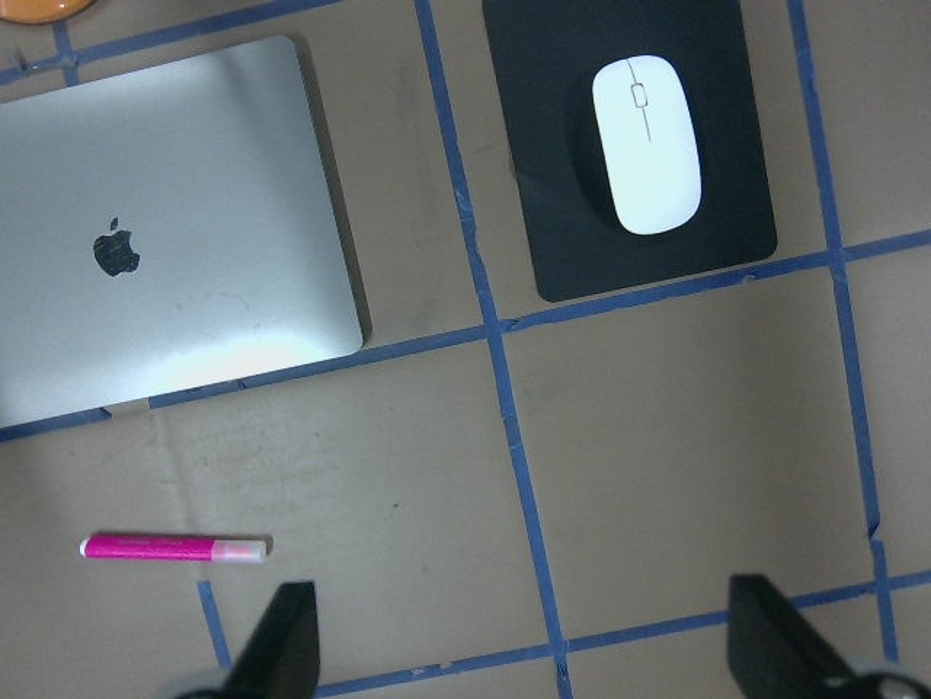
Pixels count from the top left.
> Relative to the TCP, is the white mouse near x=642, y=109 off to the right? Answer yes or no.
Yes.
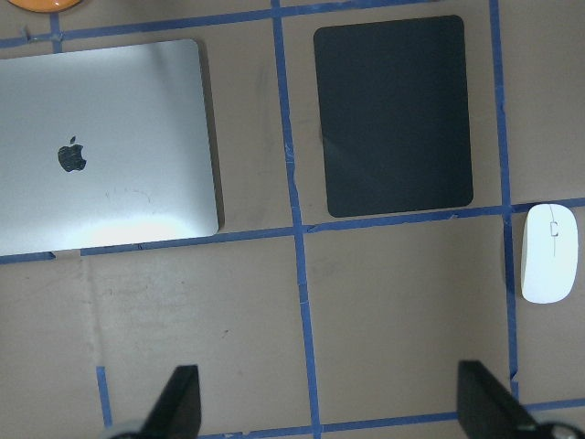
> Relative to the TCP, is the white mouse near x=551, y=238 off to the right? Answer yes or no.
Yes.
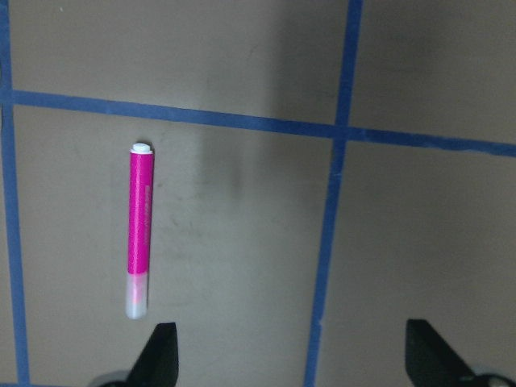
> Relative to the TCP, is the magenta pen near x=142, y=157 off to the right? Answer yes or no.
No.
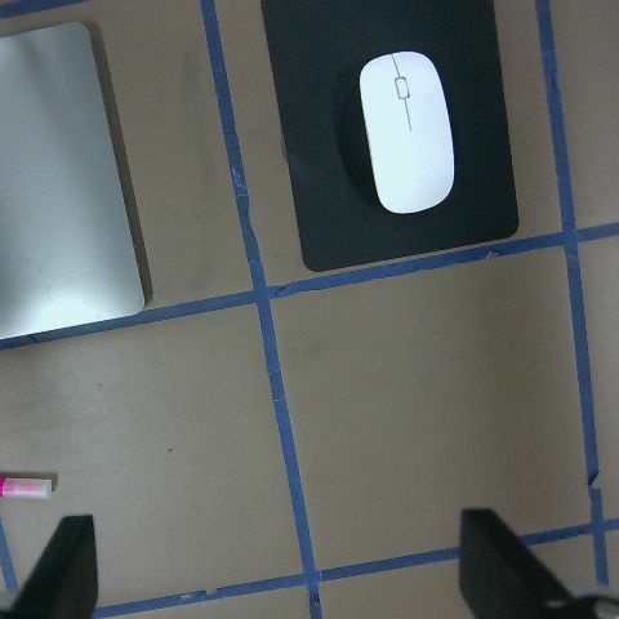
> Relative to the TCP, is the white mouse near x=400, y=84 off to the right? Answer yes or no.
Yes.
